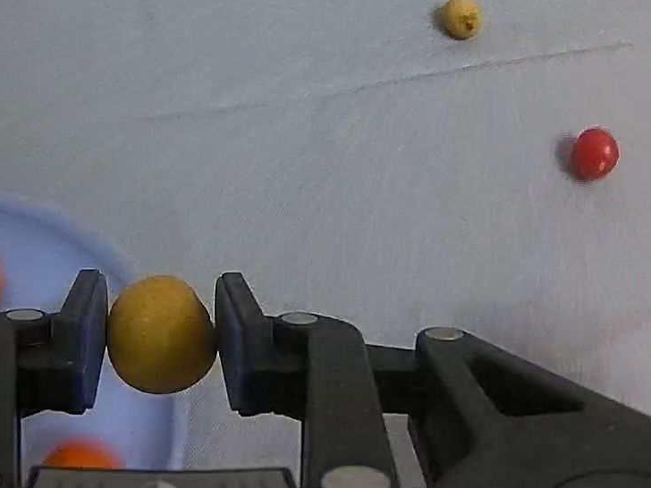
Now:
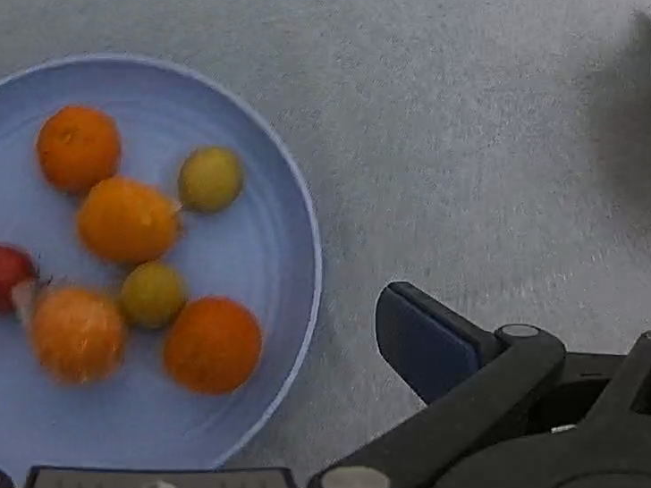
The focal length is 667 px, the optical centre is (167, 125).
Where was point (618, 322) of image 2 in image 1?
hidden
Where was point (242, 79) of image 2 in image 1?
[120, 229]
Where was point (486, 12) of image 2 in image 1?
[361, 179]
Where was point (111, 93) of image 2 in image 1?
out of view
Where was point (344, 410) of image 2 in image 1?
out of view
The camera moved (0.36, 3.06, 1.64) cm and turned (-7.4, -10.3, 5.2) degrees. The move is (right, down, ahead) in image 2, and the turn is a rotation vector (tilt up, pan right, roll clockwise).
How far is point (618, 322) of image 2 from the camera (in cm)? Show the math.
In image 1: hidden, so can't triangulate
Depth: about 22.9 cm
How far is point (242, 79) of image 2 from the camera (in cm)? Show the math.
In image 1: (120, 229)
Lens distortion: small
With the camera's turn undone = (120, 229) rotated by (7.4, 10.3, -5.2) degrees = (246, 141)
Parallax in y = 141 - 79 = 62 px
Pixels from centre = 141 - 125 = 16 px
Depth = (focal length * move down - pixels from centre * move ahead) / parallax = (667 * 3.06 - 16 * 1.64) / 62 = (2041.02 - 26.24) / 62 = 2014.78 / 62 = 32.5 cm
